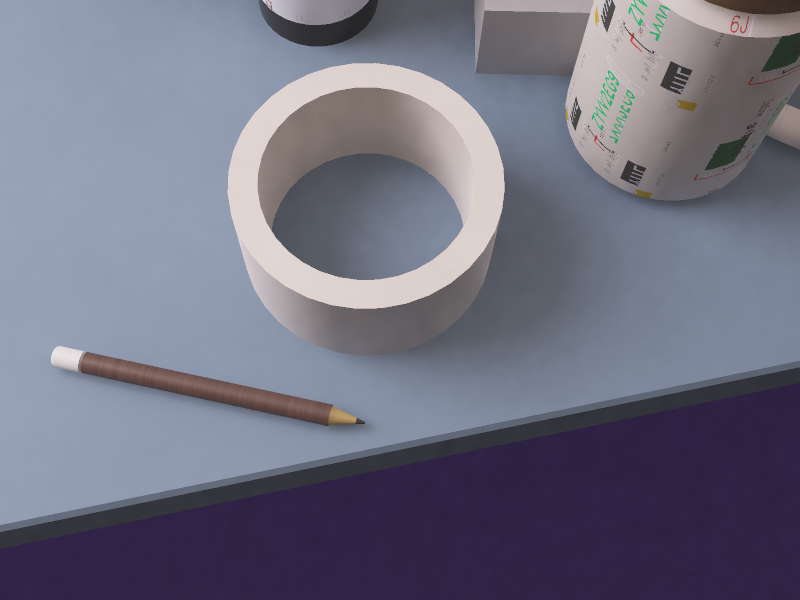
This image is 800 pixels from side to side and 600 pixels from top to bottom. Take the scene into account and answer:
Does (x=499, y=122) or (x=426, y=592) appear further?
(x=426, y=592)

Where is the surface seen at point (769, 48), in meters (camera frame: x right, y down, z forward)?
(0.113, -0.077, 0.327)

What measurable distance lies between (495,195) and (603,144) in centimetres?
6.0

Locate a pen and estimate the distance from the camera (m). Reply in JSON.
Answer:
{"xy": [200, 387], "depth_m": 0.387}

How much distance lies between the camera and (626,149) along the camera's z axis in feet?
1.31

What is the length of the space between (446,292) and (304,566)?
735 mm

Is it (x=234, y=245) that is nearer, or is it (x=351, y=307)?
(x=351, y=307)

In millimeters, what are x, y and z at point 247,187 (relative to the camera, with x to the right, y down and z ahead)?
(-53, -39, 373)

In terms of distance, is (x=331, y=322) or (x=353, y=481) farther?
(x=353, y=481)

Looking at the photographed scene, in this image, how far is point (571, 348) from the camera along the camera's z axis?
0.40m

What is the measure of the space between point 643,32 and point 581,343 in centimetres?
11.9

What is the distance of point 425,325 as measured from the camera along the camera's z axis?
385 millimetres

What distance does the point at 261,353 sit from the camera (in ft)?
1.31

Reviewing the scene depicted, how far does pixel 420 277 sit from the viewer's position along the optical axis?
1.184 ft

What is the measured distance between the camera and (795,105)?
17.52 inches

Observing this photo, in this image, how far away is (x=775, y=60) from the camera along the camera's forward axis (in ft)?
1.10

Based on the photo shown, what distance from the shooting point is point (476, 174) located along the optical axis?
0.38 metres

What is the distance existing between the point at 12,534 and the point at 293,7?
0.23 meters
